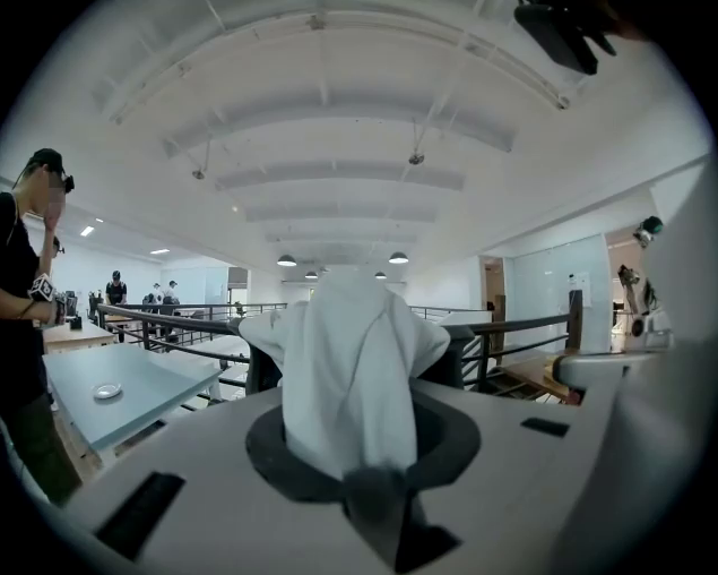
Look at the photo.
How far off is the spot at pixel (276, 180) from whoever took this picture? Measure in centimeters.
roughly 307.9 centimeters
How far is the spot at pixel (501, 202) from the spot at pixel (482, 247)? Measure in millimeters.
roughly 964 millimeters
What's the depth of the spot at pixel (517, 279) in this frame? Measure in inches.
roughly 140.8 inches
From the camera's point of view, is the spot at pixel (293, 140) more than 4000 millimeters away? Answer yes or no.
no
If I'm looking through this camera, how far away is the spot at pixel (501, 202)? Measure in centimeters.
roughly 230.7 centimeters
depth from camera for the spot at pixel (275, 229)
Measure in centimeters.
roughly 513.2 centimeters
